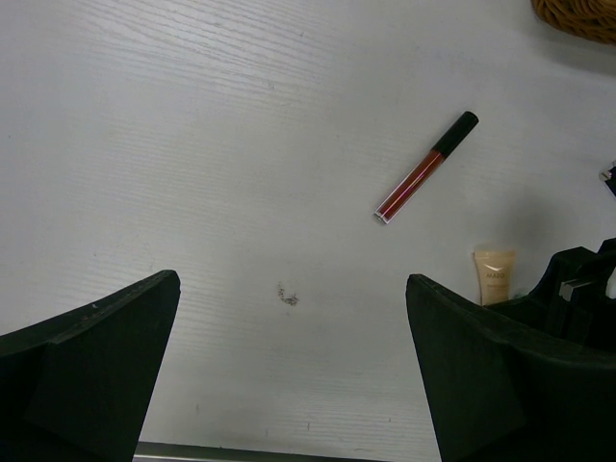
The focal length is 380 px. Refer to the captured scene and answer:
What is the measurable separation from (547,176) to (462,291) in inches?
4.56

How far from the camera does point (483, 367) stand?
8.5 cm

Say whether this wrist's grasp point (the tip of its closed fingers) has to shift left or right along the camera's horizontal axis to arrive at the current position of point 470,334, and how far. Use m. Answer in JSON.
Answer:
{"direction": "right", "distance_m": 0.046}

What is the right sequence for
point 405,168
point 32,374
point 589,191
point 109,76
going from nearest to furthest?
point 32,374 → point 109,76 → point 405,168 → point 589,191

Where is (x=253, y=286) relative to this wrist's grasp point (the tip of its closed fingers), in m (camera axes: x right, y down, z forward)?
(-0.033, 0.021, 0.140)

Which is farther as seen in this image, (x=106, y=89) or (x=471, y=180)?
(x=471, y=180)

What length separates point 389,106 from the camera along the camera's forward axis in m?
0.277

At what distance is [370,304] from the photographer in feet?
1.001

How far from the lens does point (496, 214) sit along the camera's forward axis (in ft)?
1.000

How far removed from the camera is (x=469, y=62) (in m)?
0.279

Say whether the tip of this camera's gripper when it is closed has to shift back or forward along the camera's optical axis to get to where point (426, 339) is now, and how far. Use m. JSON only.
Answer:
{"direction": "back", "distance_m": 0.027}

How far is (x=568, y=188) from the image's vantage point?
1.014 ft

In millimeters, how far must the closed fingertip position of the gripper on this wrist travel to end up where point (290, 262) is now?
141

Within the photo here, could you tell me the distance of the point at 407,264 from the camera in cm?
30.3

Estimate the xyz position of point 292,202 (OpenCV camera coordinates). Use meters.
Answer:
(-0.009, -0.026, 0.281)

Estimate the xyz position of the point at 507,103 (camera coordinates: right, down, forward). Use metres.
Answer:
(0.158, -0.104, 0.289)

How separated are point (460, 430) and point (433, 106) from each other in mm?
244

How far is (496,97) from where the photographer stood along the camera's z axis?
28.7 cm

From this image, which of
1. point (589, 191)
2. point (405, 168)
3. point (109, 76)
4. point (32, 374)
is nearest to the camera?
point (32, 374)

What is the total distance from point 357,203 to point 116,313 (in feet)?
0.699

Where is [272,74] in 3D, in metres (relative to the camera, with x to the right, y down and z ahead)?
(-0.022, -0.114, 0.263)

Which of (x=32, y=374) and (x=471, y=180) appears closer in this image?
(x=32, y=374)

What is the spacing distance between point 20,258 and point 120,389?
22.0cm

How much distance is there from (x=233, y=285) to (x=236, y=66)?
0.157 meters

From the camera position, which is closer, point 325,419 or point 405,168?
point 405,168

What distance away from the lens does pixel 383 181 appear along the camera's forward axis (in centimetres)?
28.7

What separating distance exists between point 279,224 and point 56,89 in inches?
6.89
